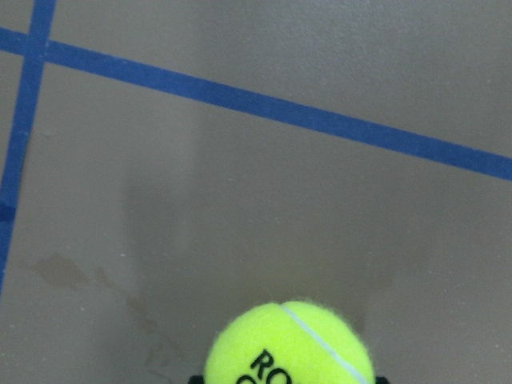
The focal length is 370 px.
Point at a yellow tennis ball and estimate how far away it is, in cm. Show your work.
Position in the image: (292, 342)
Edge pixels: (214, 342), (361, 342)
Apparent span = 361 - 214 = 147 px
Real span ≈ 5.6 cm
Depth = focal length × real span / apparent span = 370 × 5.6 / 147 = 14.1 cm
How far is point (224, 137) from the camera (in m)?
0.173
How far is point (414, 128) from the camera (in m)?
0.171
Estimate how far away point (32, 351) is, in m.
0.185
